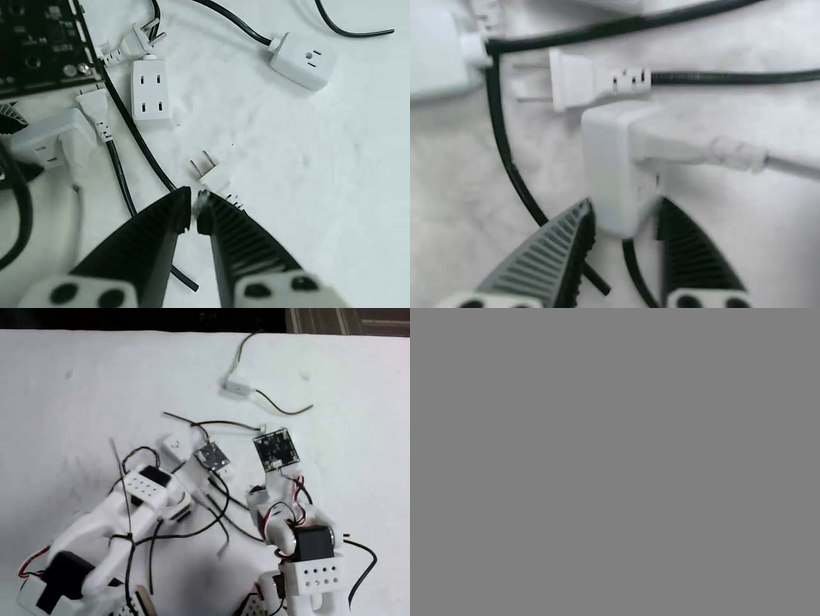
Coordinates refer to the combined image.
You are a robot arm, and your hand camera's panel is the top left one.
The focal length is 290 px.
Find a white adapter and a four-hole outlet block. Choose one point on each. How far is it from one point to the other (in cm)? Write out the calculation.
White adapter: pixel (47, 138), depth ≈ 17.6 cm
Four-hole outlet block: pixel (150, 89), depth ≈ 21.4 cm
Difference across the image ≈ 6.7 cm
Depth difference = 21.4 - 17.6 = 3.8 cm
Total distance = √(difference across the image² + depth difference²) = √(6.7² + 3.8²) = 7.7 cm
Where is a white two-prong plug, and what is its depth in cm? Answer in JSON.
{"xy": [215, 174], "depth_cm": 21.7}
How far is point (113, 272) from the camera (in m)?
0.082
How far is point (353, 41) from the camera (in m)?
0.259
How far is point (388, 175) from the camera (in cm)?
24.0
